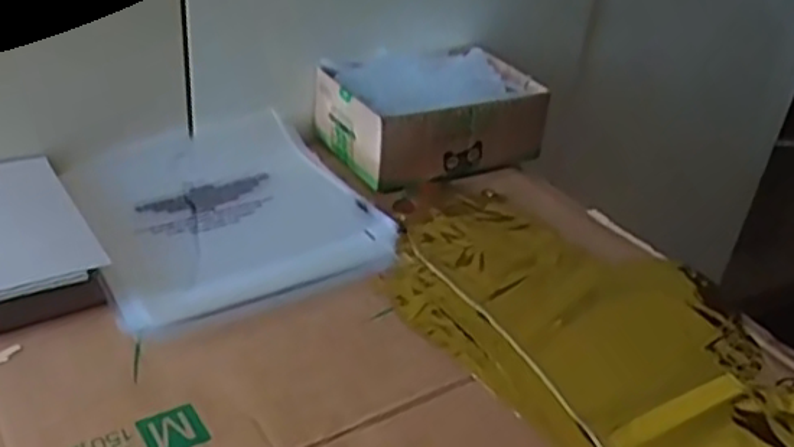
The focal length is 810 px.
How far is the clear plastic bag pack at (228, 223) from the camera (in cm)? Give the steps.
Edges: (117, 311), (395, 223)
True size ≈ 23.7 cm
Size in the image = √((395 − 117)² + (311 − 223)²) = 292 px
Distance from the camera = focal length × true size / size in the image = 810 × 23.7 / 292 = 65.7 cm
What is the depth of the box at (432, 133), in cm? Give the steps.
Edges: (315, 130), (548, 110)
True size ≈ 21.6 cm
Size in the image = √((548 − 315)² + (130 − 110)²) = 234 px
Distance from the camera = focal length × true size / size in the image = 810 × 21.6 / 234 = 74.8 cm
